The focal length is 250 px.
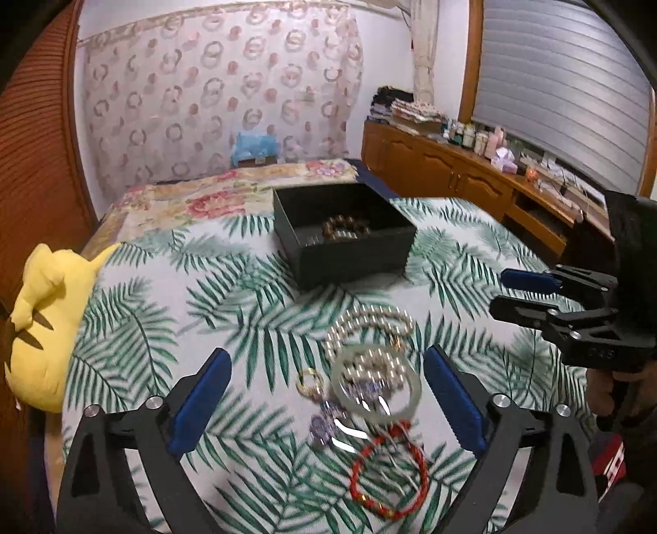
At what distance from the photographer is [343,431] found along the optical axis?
0.495 feet

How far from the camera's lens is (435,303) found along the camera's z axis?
0.251 meters

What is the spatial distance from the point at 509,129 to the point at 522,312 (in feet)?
6.167

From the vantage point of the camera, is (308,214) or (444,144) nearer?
(308,214)

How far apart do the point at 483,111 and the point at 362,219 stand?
6.214 feet

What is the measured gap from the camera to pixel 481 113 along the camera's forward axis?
133.4cm

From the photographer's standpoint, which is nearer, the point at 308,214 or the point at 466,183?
the point at 308,214

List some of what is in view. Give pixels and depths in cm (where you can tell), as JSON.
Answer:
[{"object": "pale bangle", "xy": [376, 384]}, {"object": "gold ring", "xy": [310, 380]}, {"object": "yellow plush", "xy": [45, 325]}, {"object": "box", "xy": [349, 259], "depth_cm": 24.2}, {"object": "brown bead bracelet", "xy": [347, 228]}, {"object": "pearl strand", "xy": [370, 321]}]

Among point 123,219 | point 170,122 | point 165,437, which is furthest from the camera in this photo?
point 170,122

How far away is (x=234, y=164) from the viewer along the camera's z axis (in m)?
1.713

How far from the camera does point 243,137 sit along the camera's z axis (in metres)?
1.719

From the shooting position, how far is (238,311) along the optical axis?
0.225 metres

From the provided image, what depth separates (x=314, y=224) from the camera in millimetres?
337

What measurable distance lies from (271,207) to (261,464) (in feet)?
3.183

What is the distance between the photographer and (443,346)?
0.211 meters

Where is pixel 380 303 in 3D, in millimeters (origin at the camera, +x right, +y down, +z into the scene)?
(52, 24, 246)

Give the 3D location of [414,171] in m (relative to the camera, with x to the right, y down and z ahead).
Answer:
(0.616, -0.765, 1.608)

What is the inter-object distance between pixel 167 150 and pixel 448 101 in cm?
227.6
